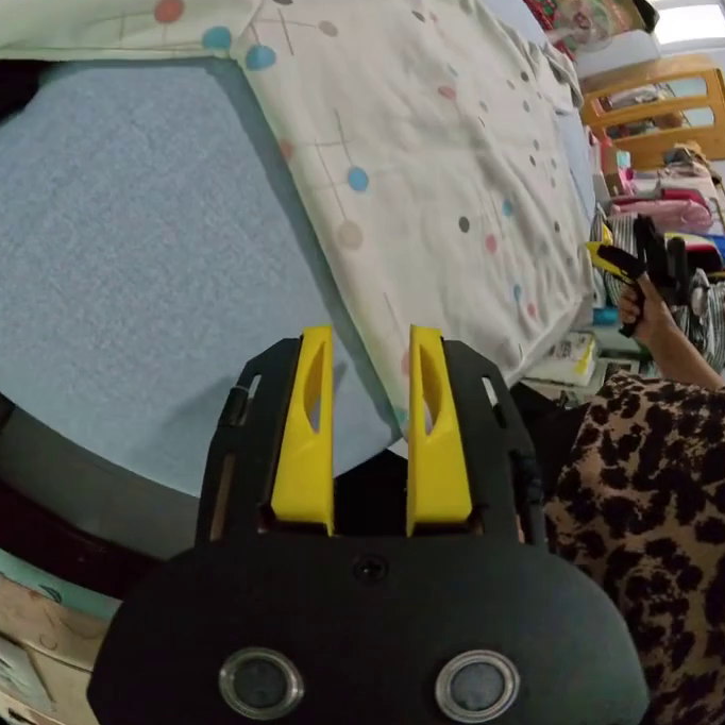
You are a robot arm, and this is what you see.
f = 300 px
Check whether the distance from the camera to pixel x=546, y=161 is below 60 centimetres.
yep

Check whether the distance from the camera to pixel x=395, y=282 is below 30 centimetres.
yep

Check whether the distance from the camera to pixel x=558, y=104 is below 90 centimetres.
yep

